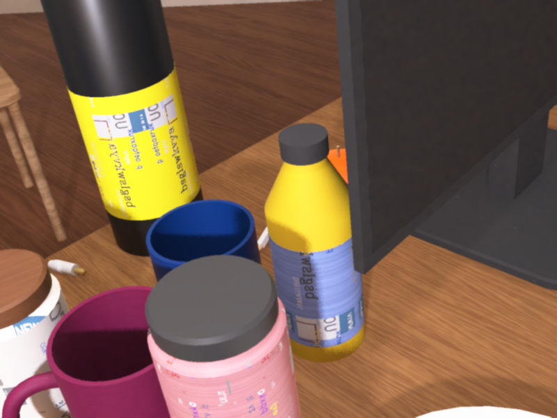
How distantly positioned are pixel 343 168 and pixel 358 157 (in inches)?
6.92

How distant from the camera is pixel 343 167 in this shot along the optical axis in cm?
55.2

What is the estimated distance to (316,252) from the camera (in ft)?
1.394

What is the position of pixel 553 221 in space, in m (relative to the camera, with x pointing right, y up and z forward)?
(0.228, -0.010, 0.565)

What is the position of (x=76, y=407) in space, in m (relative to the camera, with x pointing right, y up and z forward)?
(-0.112, -0.110, 0.378)

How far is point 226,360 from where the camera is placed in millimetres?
311

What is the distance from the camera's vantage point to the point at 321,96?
255.5 centimetres

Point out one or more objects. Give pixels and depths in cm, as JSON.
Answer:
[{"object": "plug", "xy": [66, 267], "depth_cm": 59.2}, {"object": "bottle", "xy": [314, 249], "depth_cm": 42.3}, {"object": "jar", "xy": [221, 341], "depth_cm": 30.2}]

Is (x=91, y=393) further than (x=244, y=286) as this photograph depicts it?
Yes

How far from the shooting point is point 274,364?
1.066ft

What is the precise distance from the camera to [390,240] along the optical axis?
43.3 cm

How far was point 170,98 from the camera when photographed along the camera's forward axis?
54.8cm

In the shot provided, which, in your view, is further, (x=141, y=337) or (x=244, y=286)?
(x=141, y=337)

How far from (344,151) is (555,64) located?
181 mm

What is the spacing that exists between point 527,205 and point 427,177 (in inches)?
7.35

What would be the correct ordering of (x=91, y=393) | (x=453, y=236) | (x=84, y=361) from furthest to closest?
(x=453, y=236)
(x=84, y=361)
(x=91, y=393)

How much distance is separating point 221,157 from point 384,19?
6.301ft

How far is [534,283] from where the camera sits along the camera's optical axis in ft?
1.703
